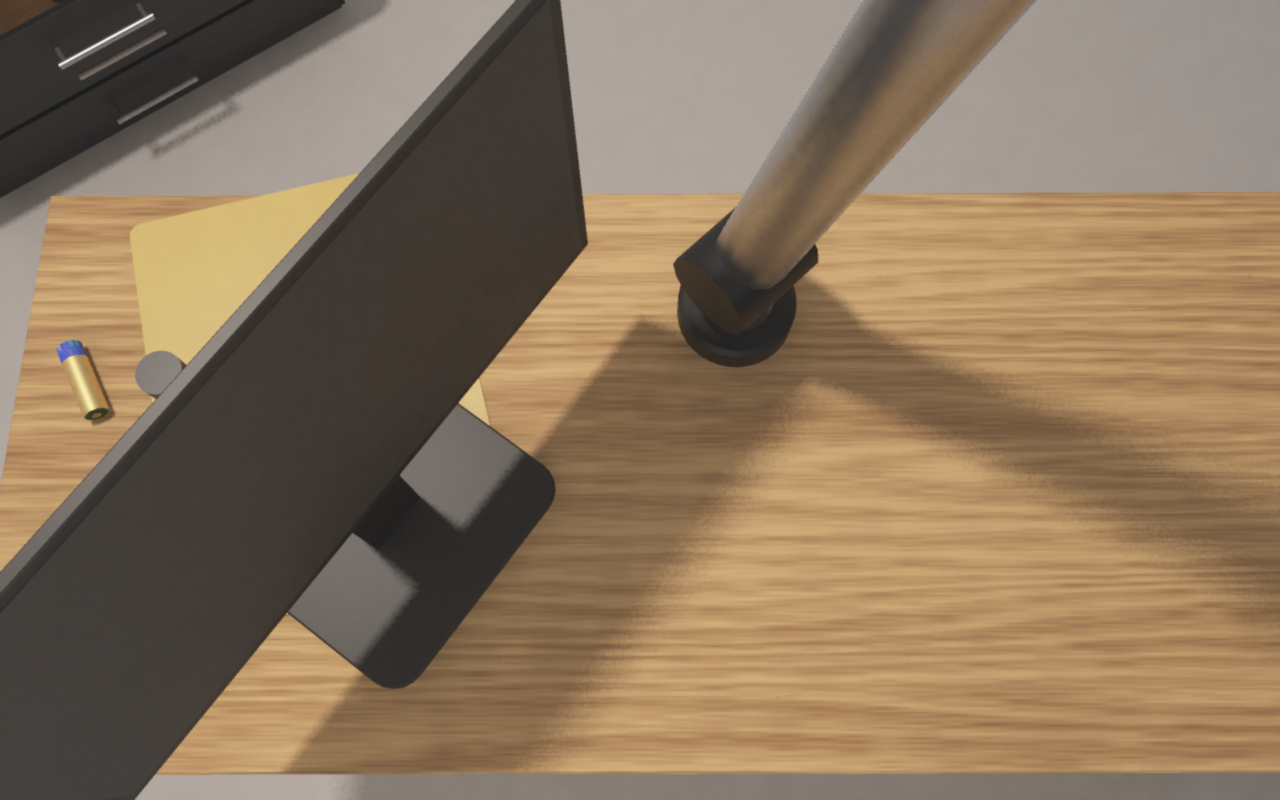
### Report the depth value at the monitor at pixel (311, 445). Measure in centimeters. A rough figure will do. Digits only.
63

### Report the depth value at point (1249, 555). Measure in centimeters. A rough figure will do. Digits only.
89

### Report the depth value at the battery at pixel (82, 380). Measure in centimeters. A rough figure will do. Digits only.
92

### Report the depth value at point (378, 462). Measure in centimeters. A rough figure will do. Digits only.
74

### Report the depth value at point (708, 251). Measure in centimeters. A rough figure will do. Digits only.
82

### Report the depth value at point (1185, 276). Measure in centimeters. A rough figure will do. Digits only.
97

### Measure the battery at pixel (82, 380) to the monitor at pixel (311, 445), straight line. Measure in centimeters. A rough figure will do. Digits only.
41

